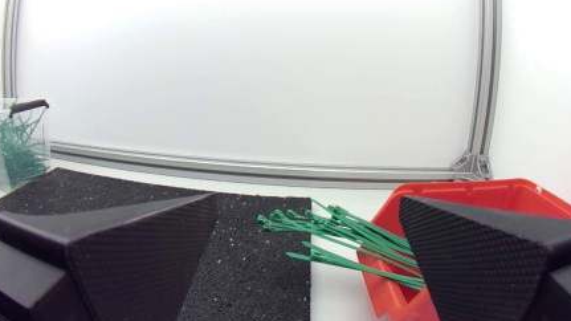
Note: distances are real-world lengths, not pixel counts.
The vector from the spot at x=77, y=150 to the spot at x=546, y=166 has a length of 102.3 cm.
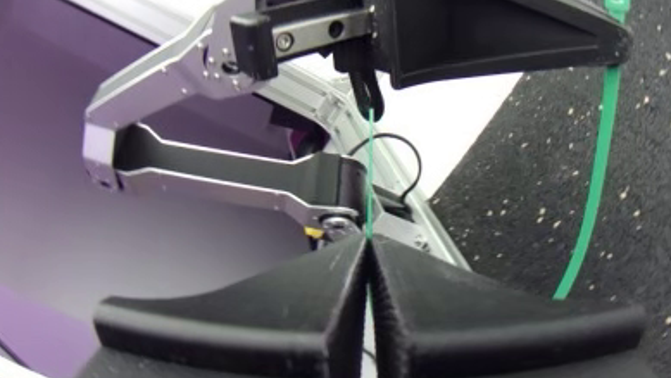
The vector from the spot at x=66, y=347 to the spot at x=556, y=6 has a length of 134.6 cm.
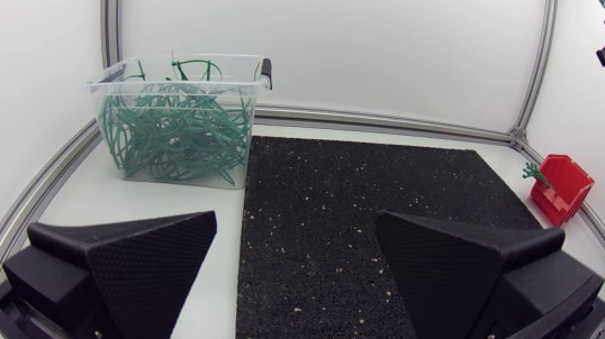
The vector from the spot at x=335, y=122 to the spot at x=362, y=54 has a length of 18.4 cm.
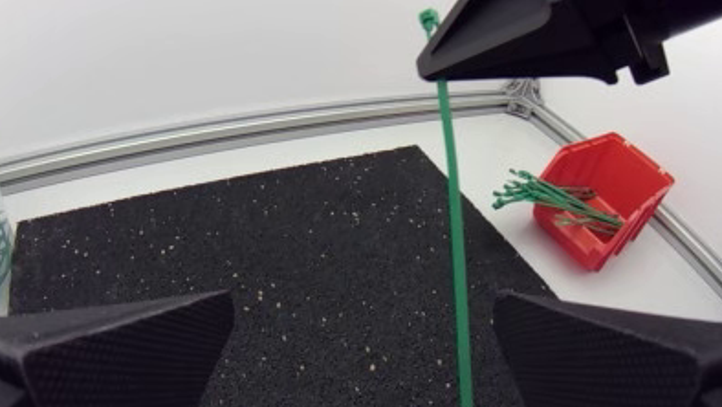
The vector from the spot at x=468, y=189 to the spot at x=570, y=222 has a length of 17.5 cm.
